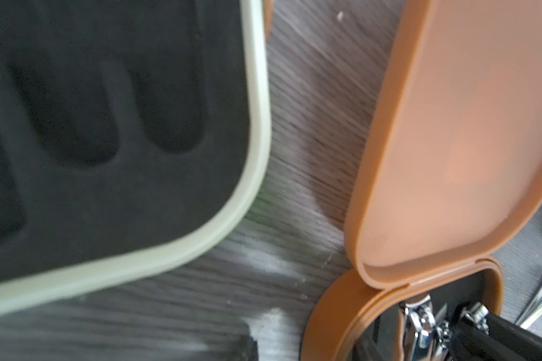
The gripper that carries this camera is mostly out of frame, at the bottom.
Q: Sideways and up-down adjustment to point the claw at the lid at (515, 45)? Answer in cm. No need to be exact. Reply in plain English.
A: Shift it 6cm right and 9cm up.
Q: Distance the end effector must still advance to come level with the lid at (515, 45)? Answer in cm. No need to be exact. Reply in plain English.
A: That'd be 2cm.
